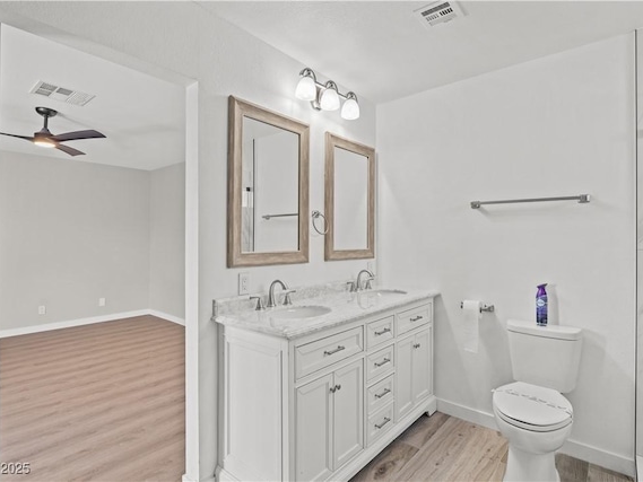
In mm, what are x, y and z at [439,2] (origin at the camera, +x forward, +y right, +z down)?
(1842, 572, -1159)

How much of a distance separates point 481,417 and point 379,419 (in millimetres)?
869

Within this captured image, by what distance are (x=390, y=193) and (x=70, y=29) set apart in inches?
88.0

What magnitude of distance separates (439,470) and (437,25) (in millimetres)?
2415

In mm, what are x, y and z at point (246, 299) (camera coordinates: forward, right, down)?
(2079, -405, 320)

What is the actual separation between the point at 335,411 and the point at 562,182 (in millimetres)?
1875

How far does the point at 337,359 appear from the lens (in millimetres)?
1886

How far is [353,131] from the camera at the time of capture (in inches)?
114

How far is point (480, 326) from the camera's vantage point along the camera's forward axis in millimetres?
2576

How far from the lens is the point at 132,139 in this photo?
4.55 m

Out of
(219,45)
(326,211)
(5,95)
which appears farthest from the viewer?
(5,95)

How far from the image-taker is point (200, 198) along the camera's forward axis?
6.23 feet

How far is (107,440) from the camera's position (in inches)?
93.4

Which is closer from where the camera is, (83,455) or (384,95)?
(83,455)

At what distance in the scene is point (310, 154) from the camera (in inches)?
99.9

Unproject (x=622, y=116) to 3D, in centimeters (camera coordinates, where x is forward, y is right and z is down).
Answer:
(209, 167, -69)

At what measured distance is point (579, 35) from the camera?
2.11 m

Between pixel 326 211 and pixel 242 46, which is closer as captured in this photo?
pixel 242 46

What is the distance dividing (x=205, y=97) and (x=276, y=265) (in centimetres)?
100

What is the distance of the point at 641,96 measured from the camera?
2016 millimetres

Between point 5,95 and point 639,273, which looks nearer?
point 639,273

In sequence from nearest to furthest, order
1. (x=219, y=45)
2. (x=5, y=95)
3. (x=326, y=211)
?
1. (x=219, y=45)
2. (x=326, y=211)
3. (x=5, y=95)

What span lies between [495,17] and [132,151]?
4.63 m
